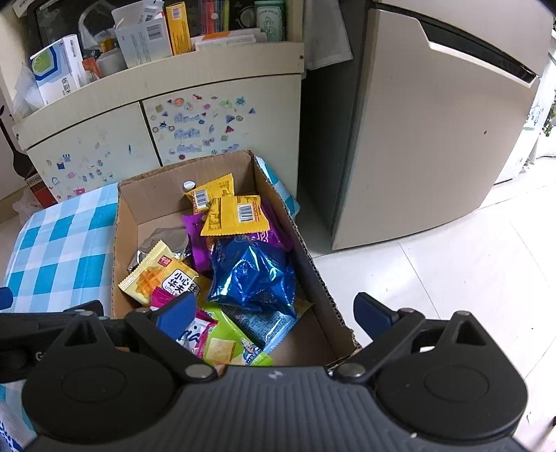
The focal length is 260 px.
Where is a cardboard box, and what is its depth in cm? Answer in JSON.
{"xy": [153, 201], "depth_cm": 33.0}
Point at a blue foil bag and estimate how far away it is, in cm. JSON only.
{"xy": [253, 276], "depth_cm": 22.3}
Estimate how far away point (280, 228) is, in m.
0.316
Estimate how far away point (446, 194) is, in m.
0.577
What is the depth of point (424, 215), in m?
0.626
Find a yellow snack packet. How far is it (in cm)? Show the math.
Position in the image: (201, 195)
Opposite edges: (192, 203), (233, 186)
Apparent size = √((233 - 192)² + (203 - 186)²) = 44 px
Actual size ≈ 5.9 cm
Depth = focal length × actual size / apparent size = 260 × 5.9 / 44 = 34.9 cm
